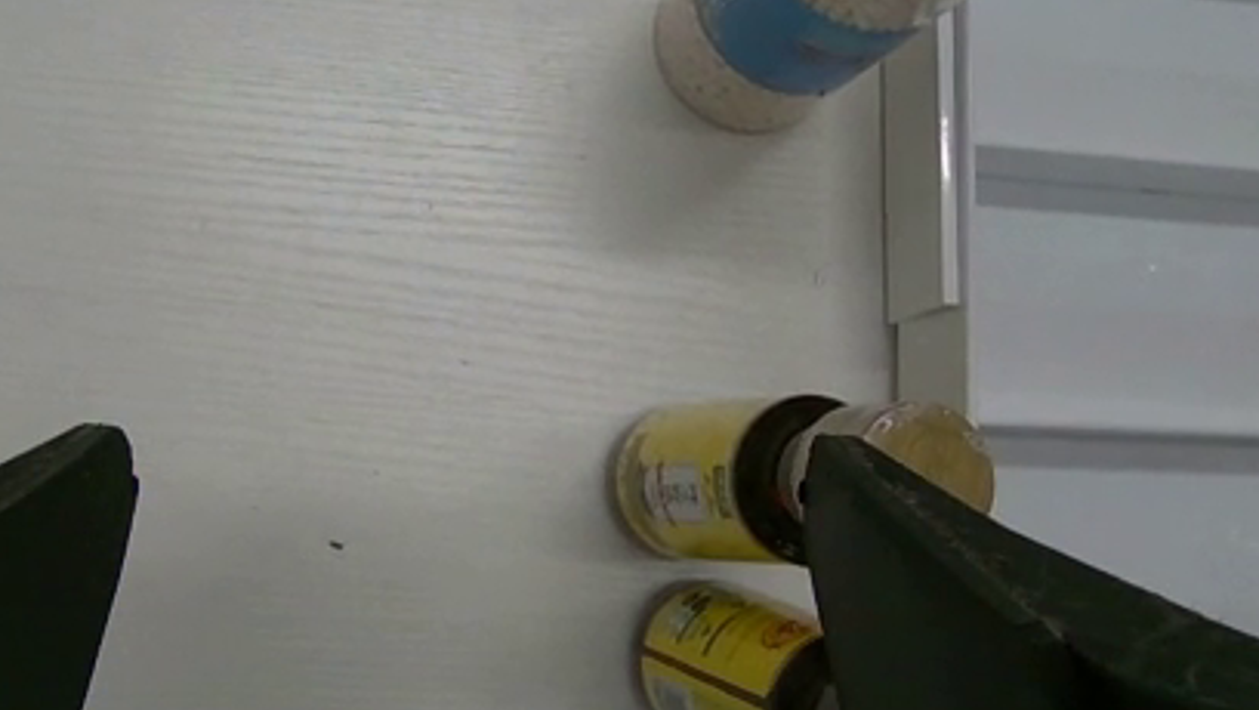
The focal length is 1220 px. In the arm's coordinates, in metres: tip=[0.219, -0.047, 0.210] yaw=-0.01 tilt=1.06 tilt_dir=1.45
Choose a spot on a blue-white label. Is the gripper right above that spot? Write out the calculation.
Blue-white label: at (763, 32)
Going straight down, the gripper lands at: (355, 500)
Offset right in the picture ≈ 0.098 m
Offset up in the picture ≈ 0.119 m
Picture right, in the arm's axes = (cos(yaw), sin(yaw)) = (cos(-0.01), sin(-0.01)) = (1.000, -0.010)
Picture up, in the arm's axes = (-sin(yaw), cos(yaw)) = (0.010, 1.000)
Move = offset right * picture right + offset up * picture up = 0.098 * (1.000, -0.010) + 0.119 * (0.010, 1.000) = (0.099, 0.118) m
New position = tip + move = (0.219, -0.047) + (0.099, 0.118) = (0.318, 0.071) m
Distance to move = sqrt(0.099^2 + 0.118^2) = 0.154 m
Lined up (within 0.02 m)? 0.154 >= 0.02, so no
